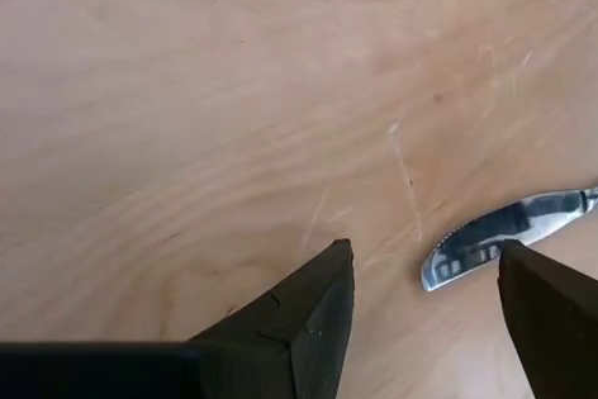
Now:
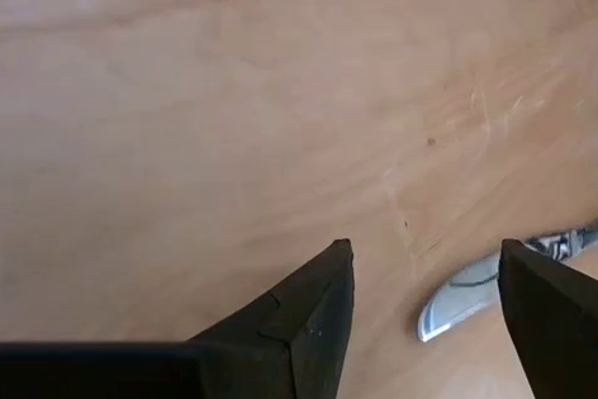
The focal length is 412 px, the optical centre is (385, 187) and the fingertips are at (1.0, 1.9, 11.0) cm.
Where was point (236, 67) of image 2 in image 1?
[228, 12]
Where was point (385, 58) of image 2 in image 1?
[388, 8]
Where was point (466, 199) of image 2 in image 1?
[473, 158]
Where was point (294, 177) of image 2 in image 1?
[295, 133]
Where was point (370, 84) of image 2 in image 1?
[373, 35]
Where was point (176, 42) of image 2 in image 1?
out of view
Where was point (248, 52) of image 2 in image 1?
out of view
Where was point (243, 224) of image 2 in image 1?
[243, 181]
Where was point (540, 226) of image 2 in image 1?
[546, 185]
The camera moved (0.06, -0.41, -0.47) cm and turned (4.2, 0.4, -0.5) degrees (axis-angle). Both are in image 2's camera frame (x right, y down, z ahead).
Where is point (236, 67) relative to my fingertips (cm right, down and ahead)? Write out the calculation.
In image 1: (228, 12)
Lens distortion: small, but the parallax is too slight for a reliable depth
Depth ≈ 10.7 cm
Right of the camera = (x − centre x) × depth / focal length = (236 − 385) × 10.7 / 412 = -3.9 cm
Down from the camera = (y − centre y) × depth / focal length = (67 − 187) × 10.7 / 412 = -3.1 cm
Offset = (right, down, depth) − fingertips = (-3.9, -3.1, 10.7) − (1.0, 1.9, 11.0) = (-4.9, -5.0, -0.3) cm
Between the fingers? no
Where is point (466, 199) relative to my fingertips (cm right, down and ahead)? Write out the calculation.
In image 1: (473, 158)
Lens distortion: small
Without the rotation = (473, 158) rotated by (-4.2, -0.4, 0.5) degrees = (470, 189)
Parallax in y = 189 − 199 = -10 px
Pixels from centre = 189 − 187 = 2 px
Depth = (focal length × move down − pixels from centre × move ahead) / parallax = (412 × (-0.41) − 2 × (-0.47)) / (-10) = (-168.92 − (-0.94)) / (-10) = -167.98 / (-10) = 16.8 cm
Right of the camera = (x − centre x) × depth / focal length = (466 − 385) × 16.8 / 412 = 3.3 cm
Down from the camera = (y − centre y) × depth / focal length = (199 − 187) × 16.8 / 412 = 0.5 cm
Offset = (right, down, depth) − fingertips = (3.3, 0.5, 16.8) − (1.0, 1.9, 11.0) = (2.3, -1.4, 5.8) cm
Between the fingers? no
